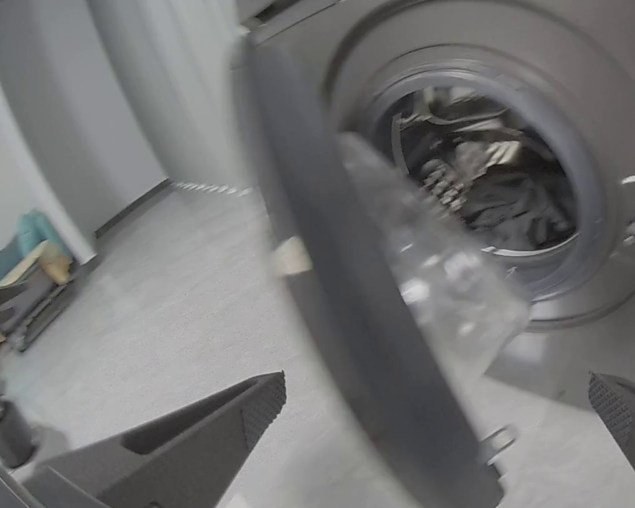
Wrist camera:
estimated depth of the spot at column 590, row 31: 136 millimetres
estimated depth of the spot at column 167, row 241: 2307 millimetres
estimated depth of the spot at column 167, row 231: 2489 millimetres
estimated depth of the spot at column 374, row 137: 393 millimetres
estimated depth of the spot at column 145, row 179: 3658 millimetres
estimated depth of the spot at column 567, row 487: 382 millimetres
